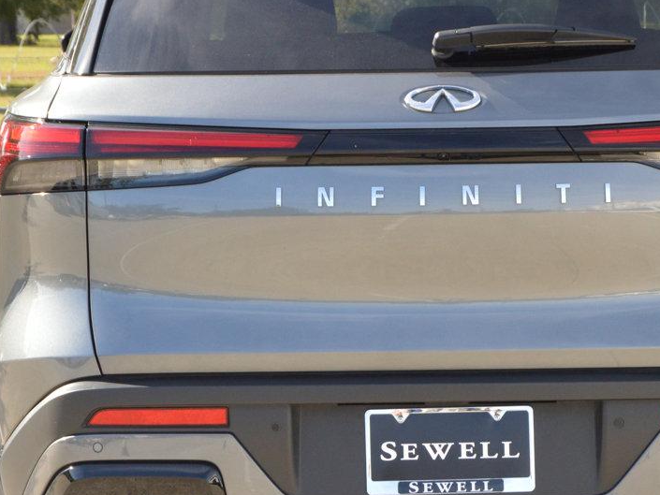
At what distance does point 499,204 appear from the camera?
3.50 meters

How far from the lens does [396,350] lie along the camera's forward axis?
352 centimetres

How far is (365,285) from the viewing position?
3537 mm

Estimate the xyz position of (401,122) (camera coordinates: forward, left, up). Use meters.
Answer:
(3.52, -0.15, 0.26)

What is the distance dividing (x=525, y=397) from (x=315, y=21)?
3.11ft

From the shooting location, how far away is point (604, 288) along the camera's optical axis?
352cm

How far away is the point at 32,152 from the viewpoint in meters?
3.68

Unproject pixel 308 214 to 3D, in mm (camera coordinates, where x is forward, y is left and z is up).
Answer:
(3528, 44, 68)

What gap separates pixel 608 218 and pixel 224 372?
0.86 m

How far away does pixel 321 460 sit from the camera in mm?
3586

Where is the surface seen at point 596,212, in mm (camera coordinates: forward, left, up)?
(3501, -553, 72)

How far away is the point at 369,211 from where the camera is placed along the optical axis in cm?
352

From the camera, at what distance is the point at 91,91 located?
370 centimetres

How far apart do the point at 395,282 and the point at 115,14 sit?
91 cm

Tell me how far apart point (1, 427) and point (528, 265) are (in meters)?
1.23

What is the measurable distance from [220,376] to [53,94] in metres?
0.75

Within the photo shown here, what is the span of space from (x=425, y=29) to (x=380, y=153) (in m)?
0.35

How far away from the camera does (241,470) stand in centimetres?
357
